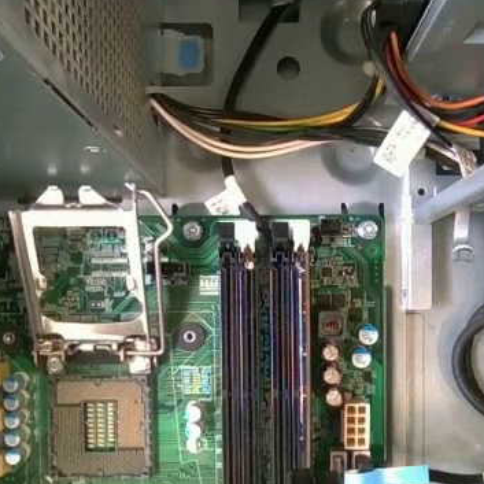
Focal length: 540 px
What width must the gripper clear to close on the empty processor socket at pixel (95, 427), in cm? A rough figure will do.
4
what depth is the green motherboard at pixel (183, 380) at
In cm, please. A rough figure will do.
23
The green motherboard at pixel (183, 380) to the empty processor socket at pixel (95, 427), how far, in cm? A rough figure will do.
4
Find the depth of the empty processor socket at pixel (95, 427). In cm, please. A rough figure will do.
22
